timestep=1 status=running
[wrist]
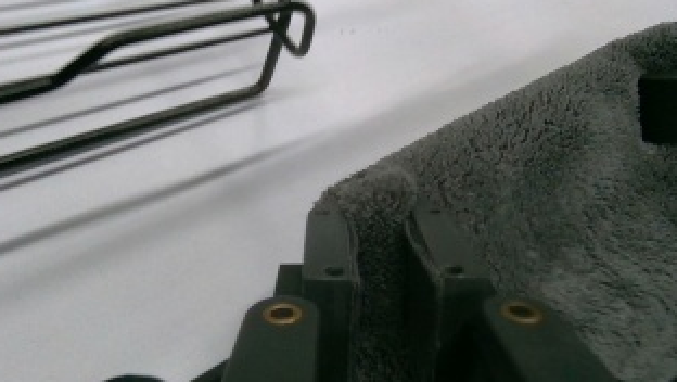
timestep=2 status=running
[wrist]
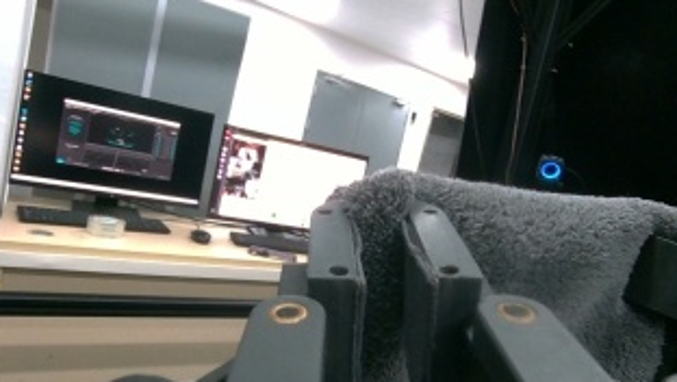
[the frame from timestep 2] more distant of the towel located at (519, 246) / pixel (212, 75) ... pixel (212, 75)
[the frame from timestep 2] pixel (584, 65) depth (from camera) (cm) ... 149.3
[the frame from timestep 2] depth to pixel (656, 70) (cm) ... 131.9
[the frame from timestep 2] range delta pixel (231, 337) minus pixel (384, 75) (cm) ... -366.4
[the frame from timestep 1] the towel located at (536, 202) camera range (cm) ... 14.0
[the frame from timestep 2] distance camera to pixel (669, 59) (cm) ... 129.2
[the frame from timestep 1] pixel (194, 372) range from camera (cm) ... 12.5
